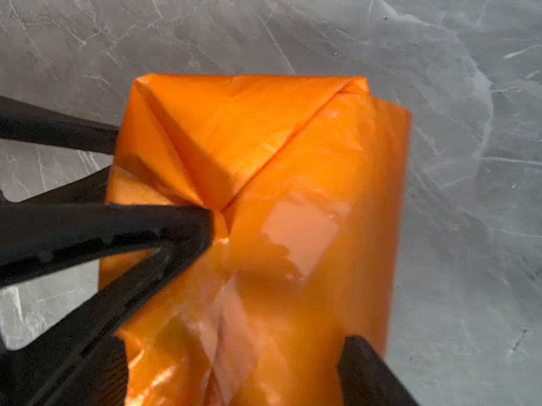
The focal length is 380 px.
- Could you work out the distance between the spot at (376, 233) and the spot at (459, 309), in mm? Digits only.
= 138
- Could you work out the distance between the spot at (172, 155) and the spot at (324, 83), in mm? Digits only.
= 52
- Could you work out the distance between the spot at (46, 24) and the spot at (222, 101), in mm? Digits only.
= 274
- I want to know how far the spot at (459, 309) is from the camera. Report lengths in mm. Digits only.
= 228
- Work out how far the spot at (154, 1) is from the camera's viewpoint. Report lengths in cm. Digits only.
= 27.8
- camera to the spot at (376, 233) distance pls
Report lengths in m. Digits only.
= 0.118
